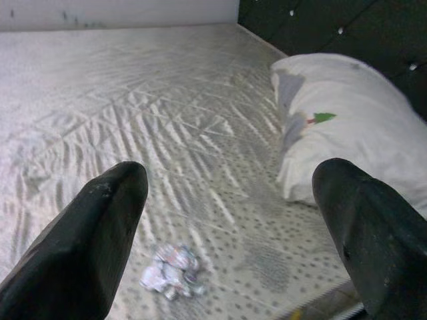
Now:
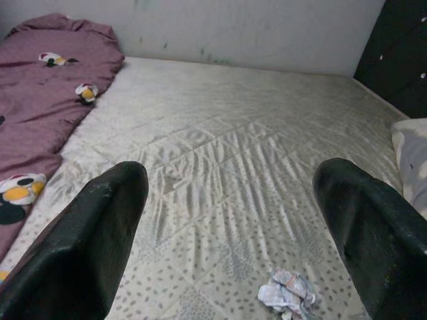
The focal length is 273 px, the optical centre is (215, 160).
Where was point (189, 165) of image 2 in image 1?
[58, 158]
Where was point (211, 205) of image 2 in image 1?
hidden
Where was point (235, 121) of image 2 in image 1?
[113, 93]
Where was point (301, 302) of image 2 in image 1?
[184, 272]
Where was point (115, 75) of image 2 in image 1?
out of view
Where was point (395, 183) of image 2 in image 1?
[277, 124]
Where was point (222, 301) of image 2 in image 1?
hidden
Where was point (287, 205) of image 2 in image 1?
[172, 174]
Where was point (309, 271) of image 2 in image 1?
[196, 236]
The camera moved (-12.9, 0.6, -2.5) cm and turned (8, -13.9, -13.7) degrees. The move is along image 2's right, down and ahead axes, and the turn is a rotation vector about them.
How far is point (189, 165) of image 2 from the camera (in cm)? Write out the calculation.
In image 1: (58, 158)
Lens distortion: small
With the camera's turn undone = (58, 158) rotated by (-8, 13.9, 13.7) degrees = (136, 168)
Parallax in x = 136 − 189 = -53 px
Pixels from centre = 136 − 215 = -79 px
Depth = (focal length × move right − pixels from centre × move ahead) ÷ parallax = (273 × (-12.9) − (-79) × (-2.5)) ÷ (-53) = (-3521.7 − 197.5) ÷ (-53) = -3719.2 ÷ (-53) = 70.2 cm
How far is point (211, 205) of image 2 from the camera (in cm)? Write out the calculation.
In image 1: hidden, so can't triangulate
Depth by eye ≈ 59.0 cm
